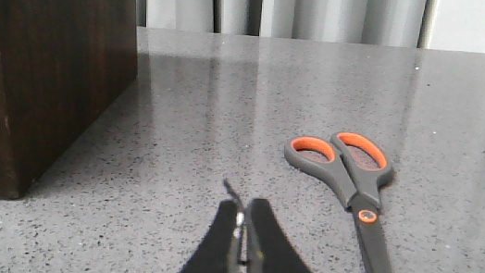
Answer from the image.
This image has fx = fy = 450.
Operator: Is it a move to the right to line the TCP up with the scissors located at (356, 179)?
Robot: Yes.
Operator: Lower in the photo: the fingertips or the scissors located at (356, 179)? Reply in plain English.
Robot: In the photo, the fingertips appear lower than the scissors located at (356, 179).
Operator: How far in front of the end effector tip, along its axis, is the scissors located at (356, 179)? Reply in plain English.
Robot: Close to 178 mm.
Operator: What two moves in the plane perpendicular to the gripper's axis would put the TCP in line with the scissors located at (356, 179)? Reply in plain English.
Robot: Move 78 mm to the right and 86 mm down.
